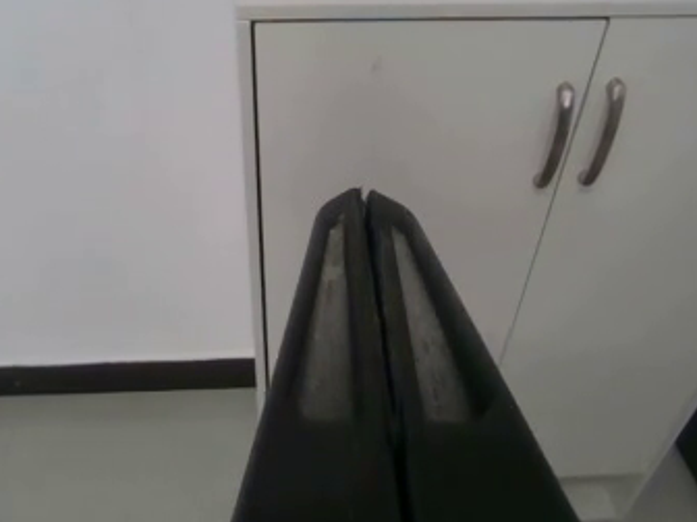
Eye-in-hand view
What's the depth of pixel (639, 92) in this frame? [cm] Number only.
50.8
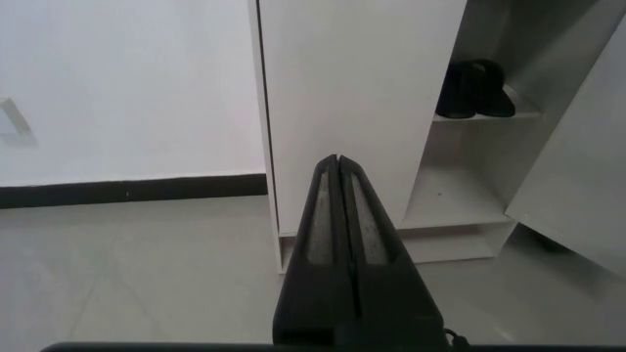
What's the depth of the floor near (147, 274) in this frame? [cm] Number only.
71.3
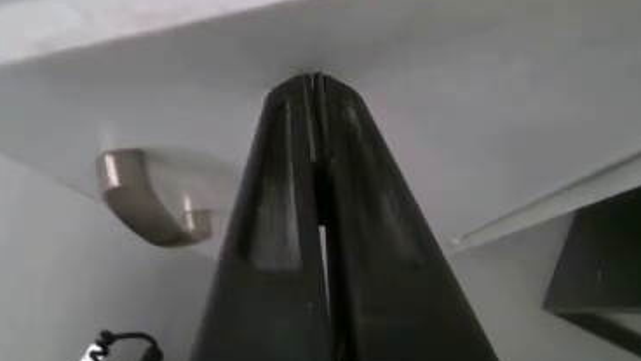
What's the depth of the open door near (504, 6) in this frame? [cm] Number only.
14.6
